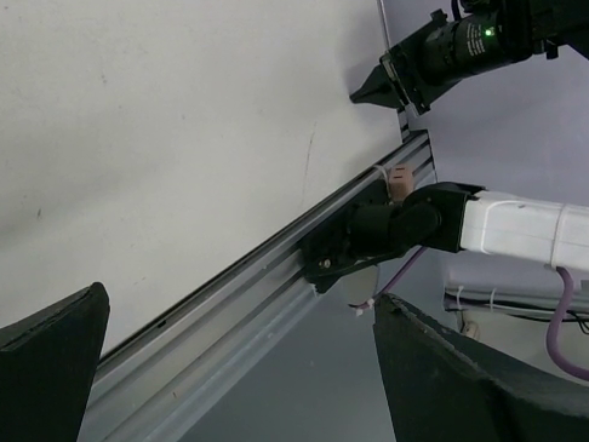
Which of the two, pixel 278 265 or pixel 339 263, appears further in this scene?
pixel 339 263

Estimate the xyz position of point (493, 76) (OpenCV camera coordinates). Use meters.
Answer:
(0.286, -0.207, 0.713)

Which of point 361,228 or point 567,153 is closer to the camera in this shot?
point 361,228

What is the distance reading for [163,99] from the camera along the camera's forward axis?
0.38 meters

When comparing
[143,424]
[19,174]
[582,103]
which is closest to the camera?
[19,174]

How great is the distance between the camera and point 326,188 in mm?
564

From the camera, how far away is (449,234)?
1.613 ft

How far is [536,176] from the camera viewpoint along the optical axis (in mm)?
739

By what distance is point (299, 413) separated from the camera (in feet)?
1.67

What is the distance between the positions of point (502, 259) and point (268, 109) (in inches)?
21.17

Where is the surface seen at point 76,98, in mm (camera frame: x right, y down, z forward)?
(-148, -84, 316)

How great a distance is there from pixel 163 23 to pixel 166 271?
198 millimetres

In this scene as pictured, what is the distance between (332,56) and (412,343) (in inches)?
20.26

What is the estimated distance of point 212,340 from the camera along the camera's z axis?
1.350 feet

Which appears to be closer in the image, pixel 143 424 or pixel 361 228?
pixel 143 424

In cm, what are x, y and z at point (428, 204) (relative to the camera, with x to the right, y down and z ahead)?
(13.6, -1.7, 49.7)

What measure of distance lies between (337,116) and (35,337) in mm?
522

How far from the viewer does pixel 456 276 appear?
2.884 ft

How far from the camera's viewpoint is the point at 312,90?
54.1 centimetres

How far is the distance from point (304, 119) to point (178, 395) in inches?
12.40

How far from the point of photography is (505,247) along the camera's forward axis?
46.7cm

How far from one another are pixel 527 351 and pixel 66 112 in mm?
952

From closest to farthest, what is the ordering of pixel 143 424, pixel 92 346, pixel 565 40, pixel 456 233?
pixel 92 346 < pixel 143 424 < pixel 565 40 < pixel 456 233
